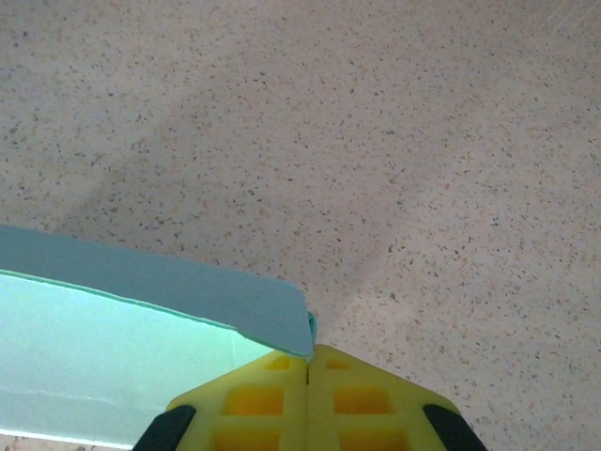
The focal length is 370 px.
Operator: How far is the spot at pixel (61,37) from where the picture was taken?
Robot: about 0.265 m
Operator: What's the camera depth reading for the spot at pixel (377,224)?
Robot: about 0.248 m
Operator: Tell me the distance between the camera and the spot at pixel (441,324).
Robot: about 0.228 m
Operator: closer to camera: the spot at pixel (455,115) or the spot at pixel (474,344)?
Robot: the spot at pixel (474,344)
